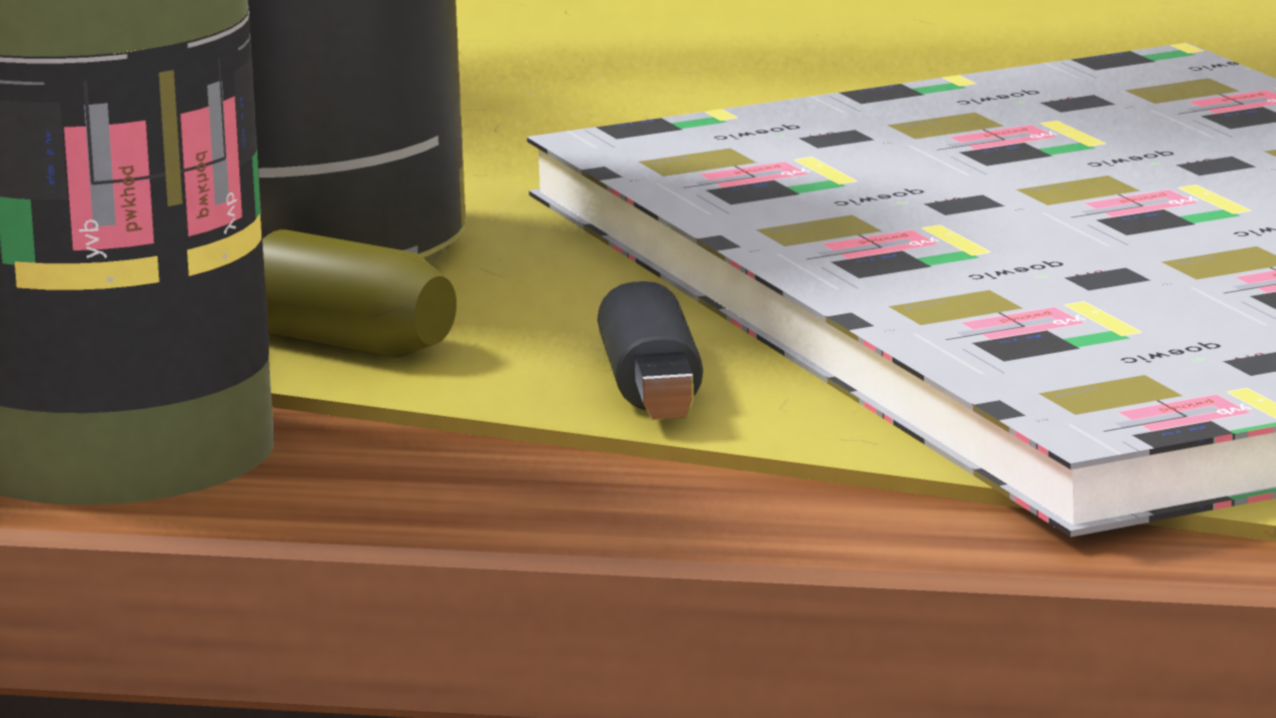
pixel (286, 28) to the plug at pixel (650, 349) dist	9.7 centimetres.
the plug at pixel (650, 349) or pixel (1170, 4) in front	The plug at pixel (650, 349).
nearer item, pixel (1232, 421) vs pixel (1260, 146)	Pixel (1232, 421).
lens-to-pixel (177, 498) distance	68.1 centimetres.
distance camera to pixel (1259, 91)	84.1 centimetres.
sensor-to-pixel (286, 28) distance	75.2 centimetres.
direct distance pixel (177, 498)–pixel (1260, 146)	23.0 centimetres.
lens-to-pixel (54, 22) distance	65.6 centimetres.
